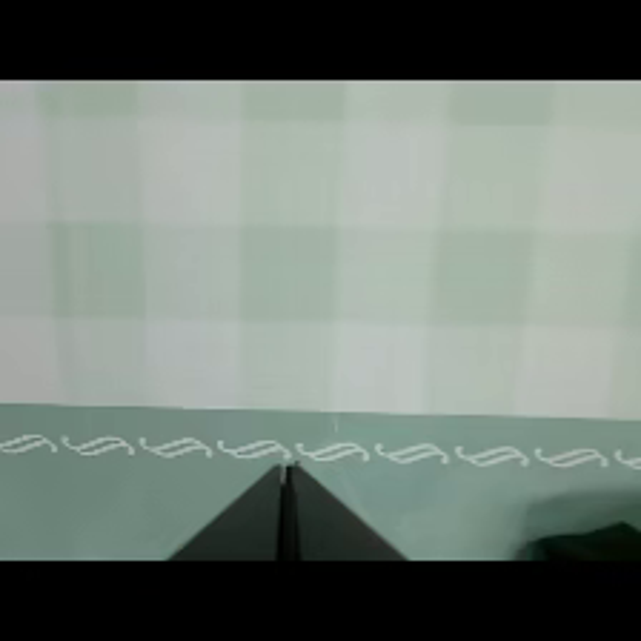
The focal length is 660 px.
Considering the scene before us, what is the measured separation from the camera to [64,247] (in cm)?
28.3

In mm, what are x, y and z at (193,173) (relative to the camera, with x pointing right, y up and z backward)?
(-36, 77, -274)

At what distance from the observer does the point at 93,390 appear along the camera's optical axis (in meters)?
0.302

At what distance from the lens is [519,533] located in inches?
12.48

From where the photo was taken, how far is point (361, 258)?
0.283 m

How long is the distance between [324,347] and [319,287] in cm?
2.7

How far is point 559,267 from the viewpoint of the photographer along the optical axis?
0.930 ft

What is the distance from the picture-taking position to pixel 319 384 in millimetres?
299

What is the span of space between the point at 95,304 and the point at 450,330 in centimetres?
15.8

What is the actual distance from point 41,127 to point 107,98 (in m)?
0.030

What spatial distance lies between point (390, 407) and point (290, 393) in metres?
0.047

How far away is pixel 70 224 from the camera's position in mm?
280

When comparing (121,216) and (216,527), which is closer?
(216,527)

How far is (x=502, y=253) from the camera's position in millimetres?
282

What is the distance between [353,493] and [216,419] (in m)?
0.075

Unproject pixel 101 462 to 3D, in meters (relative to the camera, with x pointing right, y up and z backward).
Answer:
(-0.084, -0.050, -0.311)

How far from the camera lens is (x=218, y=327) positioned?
0.960 feet

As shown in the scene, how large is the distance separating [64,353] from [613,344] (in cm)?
24.6

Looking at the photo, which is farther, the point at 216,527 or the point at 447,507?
the point at 447,507

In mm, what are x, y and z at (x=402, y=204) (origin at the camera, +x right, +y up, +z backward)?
(52, 64, -277)

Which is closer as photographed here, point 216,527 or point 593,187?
point 216,527
